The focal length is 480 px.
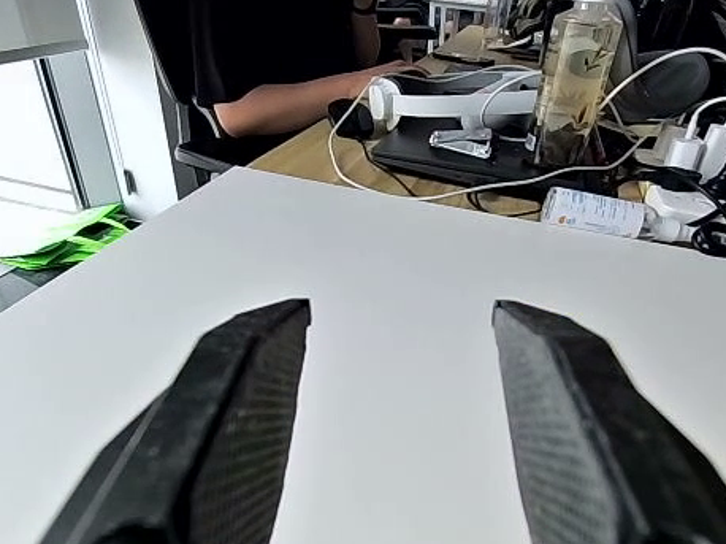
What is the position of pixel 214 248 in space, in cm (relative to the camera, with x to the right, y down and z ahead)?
(-11.8, -1.8, 40.0)

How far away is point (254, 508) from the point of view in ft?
0.223

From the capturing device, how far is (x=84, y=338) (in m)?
0.303

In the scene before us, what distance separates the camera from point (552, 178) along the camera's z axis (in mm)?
529

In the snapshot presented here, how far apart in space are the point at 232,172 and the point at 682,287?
448mm

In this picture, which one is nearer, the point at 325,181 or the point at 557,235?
the point at 557,235

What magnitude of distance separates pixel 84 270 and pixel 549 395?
0.375 meters

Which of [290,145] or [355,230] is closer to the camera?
[355,230]

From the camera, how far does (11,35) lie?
1379mm

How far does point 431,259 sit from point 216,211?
20.3cm

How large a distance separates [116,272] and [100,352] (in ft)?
0.293

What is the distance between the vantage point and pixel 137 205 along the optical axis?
1.730 m

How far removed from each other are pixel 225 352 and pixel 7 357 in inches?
11.11

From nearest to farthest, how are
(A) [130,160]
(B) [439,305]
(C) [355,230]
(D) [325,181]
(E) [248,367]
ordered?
1. (E) [248,367]
2. (B) [439,305]
3. (C) [355,230]
4. (D) [325,181]
5. (A) [130,160]

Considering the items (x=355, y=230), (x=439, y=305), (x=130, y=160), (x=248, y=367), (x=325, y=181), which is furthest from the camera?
(x=130, y=160)

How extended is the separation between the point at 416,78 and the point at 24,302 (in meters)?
0.564

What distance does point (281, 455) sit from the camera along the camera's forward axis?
0.080 m

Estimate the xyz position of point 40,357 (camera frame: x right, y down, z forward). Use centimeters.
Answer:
(-18.2, 5.0, 28.8)

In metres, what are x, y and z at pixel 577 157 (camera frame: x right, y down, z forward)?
(0.245, -0.130, 0.538)

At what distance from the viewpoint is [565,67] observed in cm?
49.6

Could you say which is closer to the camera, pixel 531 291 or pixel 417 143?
pixel 531 291

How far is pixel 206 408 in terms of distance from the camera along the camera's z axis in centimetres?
6.2

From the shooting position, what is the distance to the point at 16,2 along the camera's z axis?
136.8 cm
